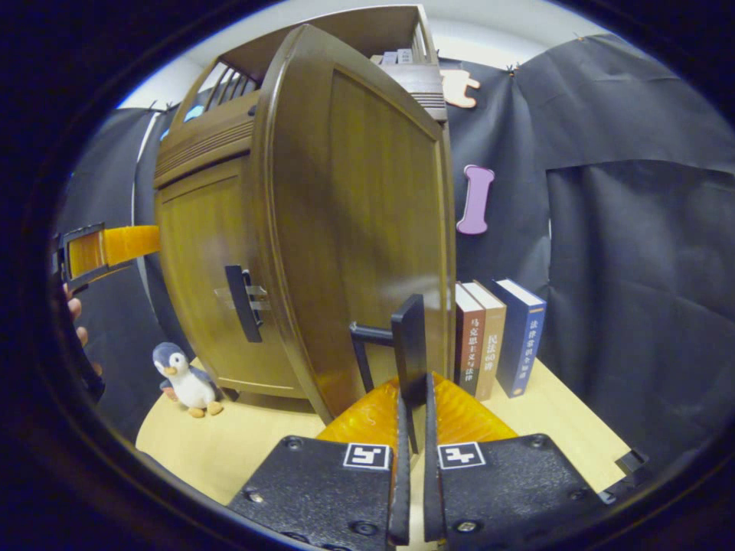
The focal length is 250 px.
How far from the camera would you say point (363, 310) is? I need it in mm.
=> The depth is 161 mm.
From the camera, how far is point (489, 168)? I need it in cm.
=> I'd say 76.2 cm.
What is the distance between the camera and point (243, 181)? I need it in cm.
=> Point (243, 181) sits about 31.9 cm away.
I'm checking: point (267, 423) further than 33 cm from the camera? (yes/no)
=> yes
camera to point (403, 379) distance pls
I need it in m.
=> I'd estimate 0.103 m.
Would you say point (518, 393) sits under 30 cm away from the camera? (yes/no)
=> no
